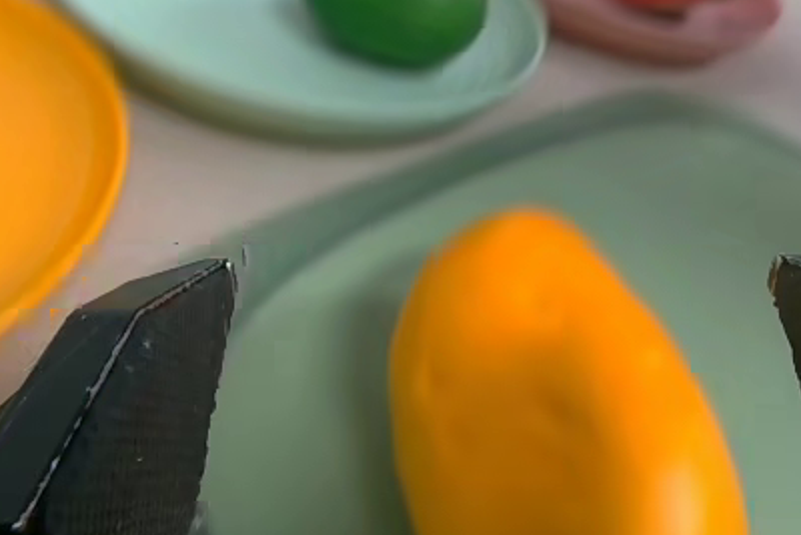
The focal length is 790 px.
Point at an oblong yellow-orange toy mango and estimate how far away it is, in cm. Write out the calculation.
Location: (565, 463)
Edge pixels: (409, 511), (716, 420)
Span in pixels = sqrt((716 - 409)**2 + (511 - 420)**2) = 320 px
Physical span ~ 5.8 cm
Distance from the camera = focal length * physical span / span in pixels = 790 * 5.8 / 320 = 14.3 cm
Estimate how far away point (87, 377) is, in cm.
6.6
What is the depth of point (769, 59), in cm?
38.2
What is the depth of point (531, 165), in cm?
26.3
